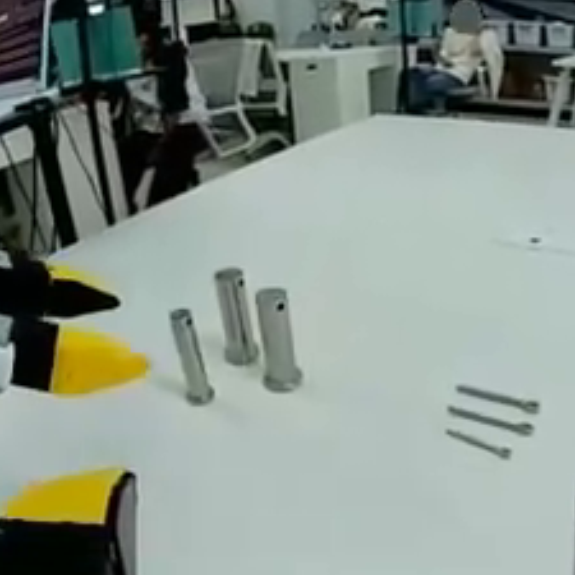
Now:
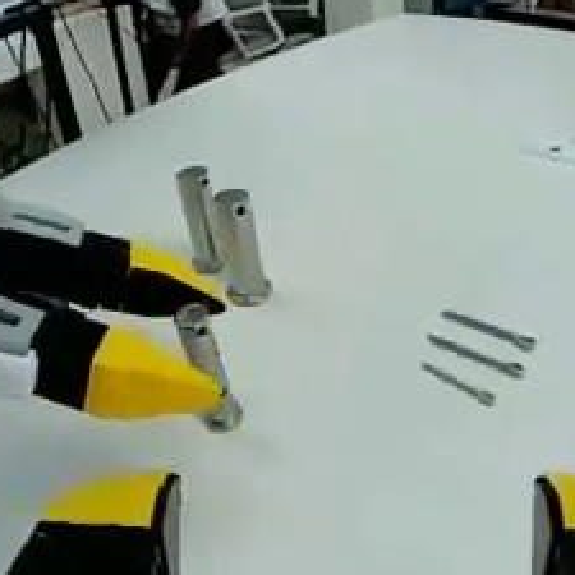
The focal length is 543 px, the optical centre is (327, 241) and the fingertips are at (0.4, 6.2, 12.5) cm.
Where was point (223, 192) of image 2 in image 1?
[262, 291]
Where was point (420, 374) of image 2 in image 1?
[442, 438]
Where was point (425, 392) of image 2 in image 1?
[446, 454]
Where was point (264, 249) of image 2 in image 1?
[295, 341]
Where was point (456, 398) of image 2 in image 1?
[476, 456]
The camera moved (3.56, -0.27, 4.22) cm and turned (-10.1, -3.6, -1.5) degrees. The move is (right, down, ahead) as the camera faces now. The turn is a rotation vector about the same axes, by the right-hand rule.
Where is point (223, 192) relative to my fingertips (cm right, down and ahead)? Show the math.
Match in image 1: (262, 291)
Lens distortion: small
With the camera's turn undone = (262, 291) rotated by (10.1, 3.6, 1.5) degrees = (296, 194)
Parallax in x = 296 - 223 = 73 px
Pixels from centre = 296 - 327 = -31 px
Depth = (focal length · move right - pixels from centre · move ahead) / parallax = (543 · 3.56 - (-31) · 4.22) / 73 = (1933.08 - (-130.82)) / 73 = 2063.9 / 73 = 28.3 cm
Right of the camera = (x - centre x) · depth / focal length = (223 - 327) · 28.3 / 543 = -5.4 cm
Down from the camera = (y - centre y) · depth / focal length = (192 - 241) · 28.3 / 543 = -2.6 cm
From the fingertips = (right, down, depth) - fingertips = (-5.4, -2.6, 28.3) - (0.4, 6.2, 12.5) = (-5.8, -8.8, 15.8) cm
Between the fingers? no
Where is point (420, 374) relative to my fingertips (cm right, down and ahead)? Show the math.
Match in image 1: (442, 438)
Lens distortion: too large to triangulate
Depth by eye ≈ 24.9 cm
Right of the camera ≈ 4.4 cm
Down from the camera ≈ 6.3 cm
From the fingertips = (right, down, depth) - fingertips = (4.4, 6.3, 24.9) - (0.4, 6.2, 12.5) = (4.0, 0.1, 12.4) cm
Between the fingers? no
